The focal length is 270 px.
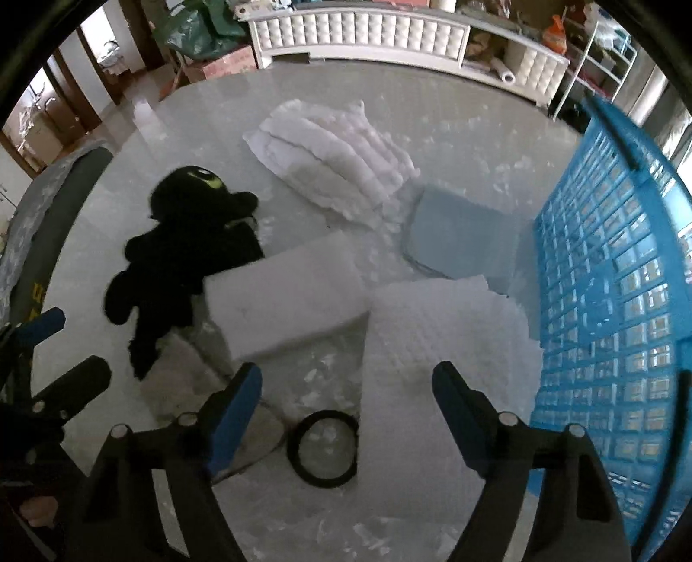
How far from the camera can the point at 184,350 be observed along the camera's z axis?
0.148 metres

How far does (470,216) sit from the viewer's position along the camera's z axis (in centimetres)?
17.9

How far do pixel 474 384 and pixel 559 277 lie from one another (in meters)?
0.102

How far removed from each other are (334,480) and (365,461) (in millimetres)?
35

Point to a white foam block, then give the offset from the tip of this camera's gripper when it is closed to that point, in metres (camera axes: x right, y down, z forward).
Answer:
(285,298), offset (-0.037, -0.034, 0.019)

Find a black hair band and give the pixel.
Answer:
[322,450]

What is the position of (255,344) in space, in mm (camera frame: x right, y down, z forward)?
(-52, 28, 140)

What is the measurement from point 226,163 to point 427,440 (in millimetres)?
270

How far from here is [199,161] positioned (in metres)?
0.219

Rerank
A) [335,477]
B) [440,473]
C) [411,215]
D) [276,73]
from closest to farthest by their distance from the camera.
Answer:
[440,473]
[335,477]
[411,215]
[276,73]

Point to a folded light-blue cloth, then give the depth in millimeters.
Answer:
(467, 241), 173 millimeters

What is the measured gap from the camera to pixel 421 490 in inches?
3.83

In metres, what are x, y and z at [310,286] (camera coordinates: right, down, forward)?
(-0.021, -0.005, 0.150)

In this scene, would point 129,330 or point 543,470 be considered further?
point 129,330

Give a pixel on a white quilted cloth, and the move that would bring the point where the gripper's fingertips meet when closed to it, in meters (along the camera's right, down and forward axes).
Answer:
(337, 151), offset (-0.009, -0.145, 0.051)

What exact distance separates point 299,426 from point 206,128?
32.7 centimetres

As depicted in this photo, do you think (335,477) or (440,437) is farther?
(335,477)

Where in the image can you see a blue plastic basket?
(613, 302)

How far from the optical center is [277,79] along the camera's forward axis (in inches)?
10.75

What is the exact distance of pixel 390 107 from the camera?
0.775ft

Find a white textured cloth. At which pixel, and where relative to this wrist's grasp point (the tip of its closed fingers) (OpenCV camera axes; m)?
(445, 346), offset (0.046, -0.012, -0.010)

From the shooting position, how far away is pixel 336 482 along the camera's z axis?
0.127 meters

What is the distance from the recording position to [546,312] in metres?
0.150
